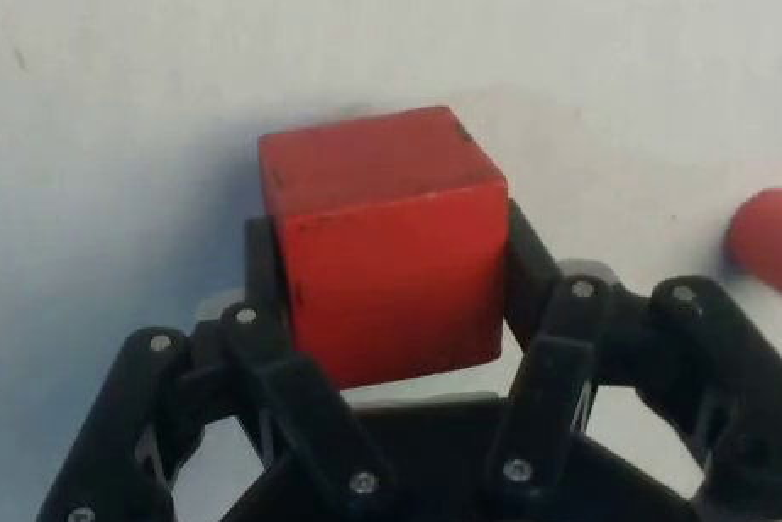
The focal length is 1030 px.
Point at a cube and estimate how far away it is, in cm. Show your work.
Position in the image: (386, 243)
Opposite edges: (283, 265), (509, 227)
Apparent size = sqrt((509 - 283)^2 + (265 - 227)^2) = 229 px
Actual size: about 4.6 cm
Depth = focal length * actual size / apparent size = 1030 * 4.6 / 229 = 20.7 cm
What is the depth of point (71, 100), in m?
0.269
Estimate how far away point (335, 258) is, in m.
0.208
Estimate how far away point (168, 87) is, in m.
0.272
